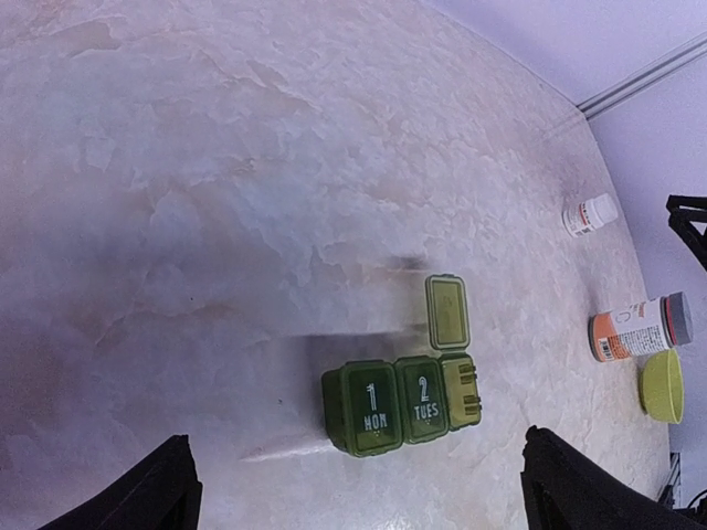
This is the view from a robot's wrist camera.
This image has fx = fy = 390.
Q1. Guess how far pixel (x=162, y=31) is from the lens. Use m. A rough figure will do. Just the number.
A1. 0.18

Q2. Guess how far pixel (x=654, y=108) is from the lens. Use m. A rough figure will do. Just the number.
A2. 0.58

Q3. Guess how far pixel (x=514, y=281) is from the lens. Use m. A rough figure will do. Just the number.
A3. 0.29

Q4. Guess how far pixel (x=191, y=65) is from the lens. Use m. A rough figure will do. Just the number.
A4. 0.19

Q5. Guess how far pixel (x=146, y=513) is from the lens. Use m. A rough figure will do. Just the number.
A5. 0.07

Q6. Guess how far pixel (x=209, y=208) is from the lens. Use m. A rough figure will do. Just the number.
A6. 0.17

